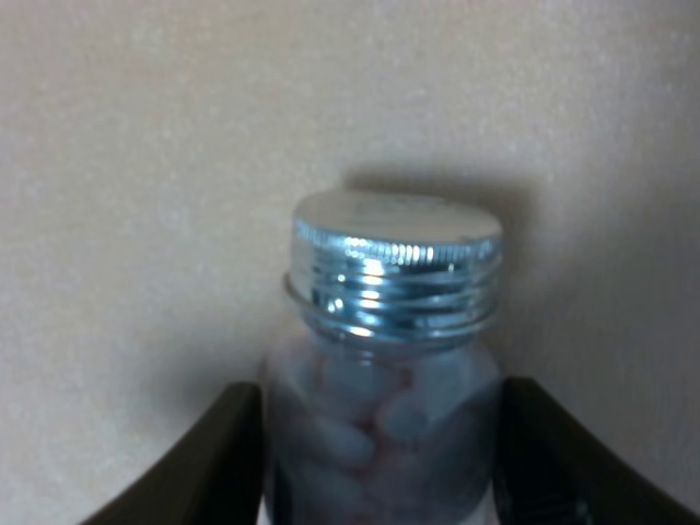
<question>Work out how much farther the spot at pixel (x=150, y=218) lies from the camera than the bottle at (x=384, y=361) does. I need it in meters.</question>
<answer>It's 0.037 meters farther away.</answer>
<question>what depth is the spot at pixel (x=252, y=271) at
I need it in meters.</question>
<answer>It's about 0.130 meters away.</answer>
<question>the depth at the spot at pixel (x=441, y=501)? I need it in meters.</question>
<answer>It's about 0.096 meters away.</answer>
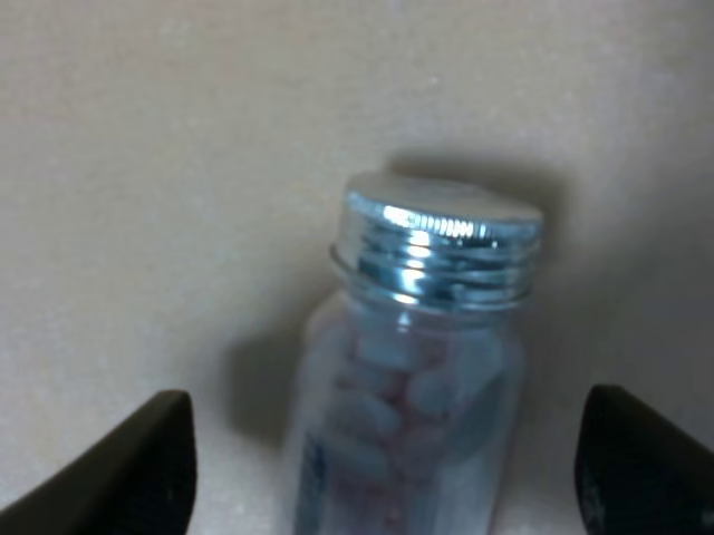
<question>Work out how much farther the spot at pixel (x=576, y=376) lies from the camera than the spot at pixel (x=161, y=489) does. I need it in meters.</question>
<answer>It's 0.022 meters farther away.</answer>
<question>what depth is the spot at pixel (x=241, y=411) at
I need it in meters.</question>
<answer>It's about 0.124 meters away.</answer>
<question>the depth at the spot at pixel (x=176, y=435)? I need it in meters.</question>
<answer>It's about 0.102 meters away.</answer>
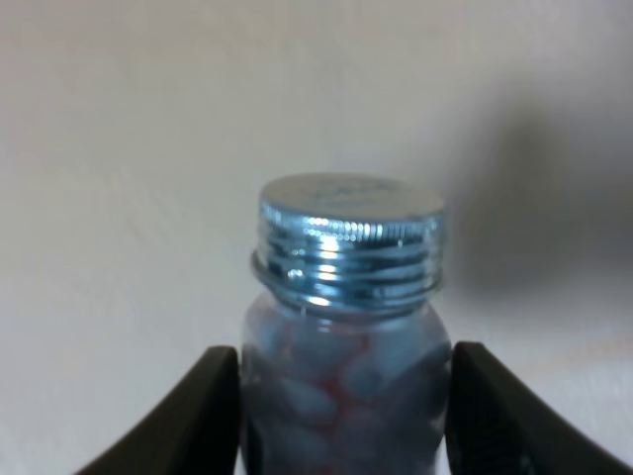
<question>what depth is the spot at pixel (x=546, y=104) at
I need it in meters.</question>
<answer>It's about 0.205 meters away.</answer>
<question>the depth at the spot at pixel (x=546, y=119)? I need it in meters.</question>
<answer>It's about 0.205 meters away.</answer>
